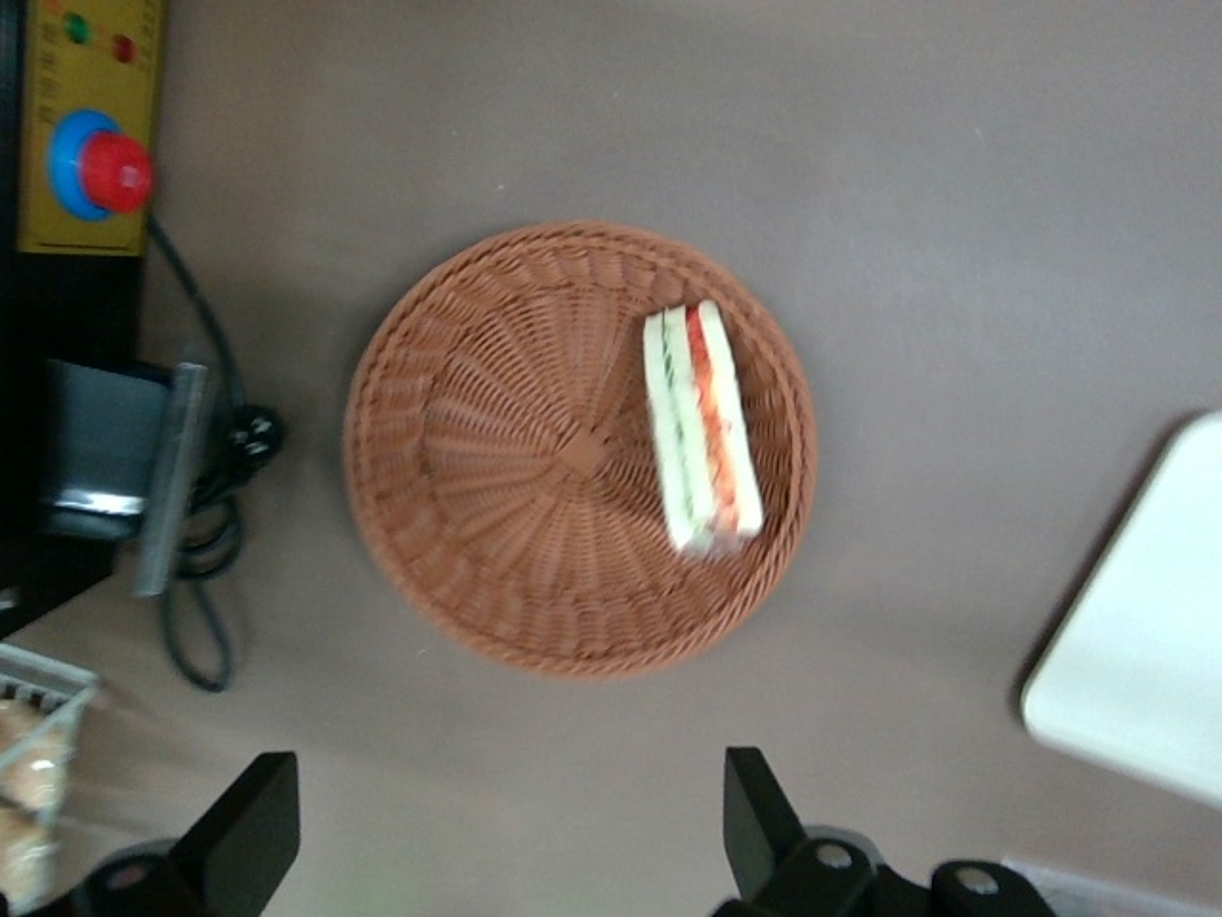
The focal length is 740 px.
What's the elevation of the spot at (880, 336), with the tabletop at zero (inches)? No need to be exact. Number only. 0
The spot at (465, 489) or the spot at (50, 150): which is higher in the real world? spot at (50, 150)
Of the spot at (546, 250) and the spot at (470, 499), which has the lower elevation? spot at (470, 499)
